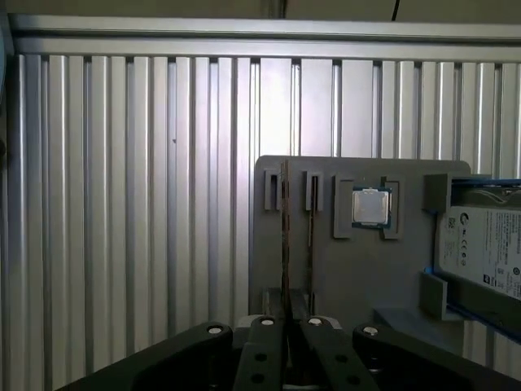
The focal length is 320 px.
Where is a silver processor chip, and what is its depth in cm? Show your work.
Location: (371, 203)
Opposite edges: (371, 188), (371, 225)
Size in pixels = 225 - 188 = 37 px
Physical size ≈ 3.3 cm
Depth = focal length × physical size / size in pixels = 320 × 3.3 / 37 = 28.5 cm
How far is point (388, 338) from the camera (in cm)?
10.6
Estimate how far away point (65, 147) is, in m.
0.302
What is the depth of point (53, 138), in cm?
30.1
